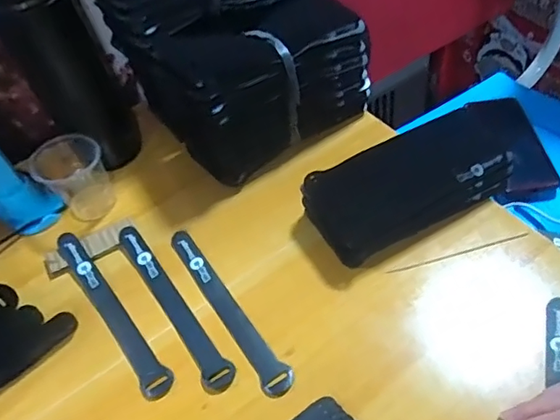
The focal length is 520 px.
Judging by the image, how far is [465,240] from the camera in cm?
48.7

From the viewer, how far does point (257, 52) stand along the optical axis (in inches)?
21.05

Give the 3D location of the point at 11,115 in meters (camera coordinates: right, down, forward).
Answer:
(-0.301, -0.103, 0.657)

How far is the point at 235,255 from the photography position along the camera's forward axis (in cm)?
51.0

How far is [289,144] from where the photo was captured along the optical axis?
59.1 cm

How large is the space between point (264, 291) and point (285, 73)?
0.732ft

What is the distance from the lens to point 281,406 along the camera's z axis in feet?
1.310

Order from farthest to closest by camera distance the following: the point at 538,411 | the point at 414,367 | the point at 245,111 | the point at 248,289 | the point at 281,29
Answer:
the point at 281,29
the point at 245,111
the point at 248,289
the point at 414,367
the point at 538,411

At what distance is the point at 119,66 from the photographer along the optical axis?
0.683 meters

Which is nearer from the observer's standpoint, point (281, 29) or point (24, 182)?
point (24, 182)

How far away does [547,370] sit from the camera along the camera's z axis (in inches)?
15.20

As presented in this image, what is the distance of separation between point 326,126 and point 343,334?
0.957 feet

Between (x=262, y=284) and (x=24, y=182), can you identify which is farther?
(x=24, y=182)

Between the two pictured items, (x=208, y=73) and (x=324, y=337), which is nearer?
(x=324, y=337)

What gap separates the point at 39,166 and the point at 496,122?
0.554 m

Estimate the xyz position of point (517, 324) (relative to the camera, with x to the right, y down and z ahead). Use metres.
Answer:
(0.207, 0.100, 0.419)

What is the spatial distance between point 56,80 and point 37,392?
30.2 cm

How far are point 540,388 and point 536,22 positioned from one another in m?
0.951

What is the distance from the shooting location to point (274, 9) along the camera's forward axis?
641 mm

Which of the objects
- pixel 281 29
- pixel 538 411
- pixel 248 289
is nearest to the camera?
pixel 538 411

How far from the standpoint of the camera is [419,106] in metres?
1.197

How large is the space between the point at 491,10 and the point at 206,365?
1042 mm

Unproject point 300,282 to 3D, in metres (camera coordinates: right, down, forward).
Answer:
(0.020, 0.068, 0.475)
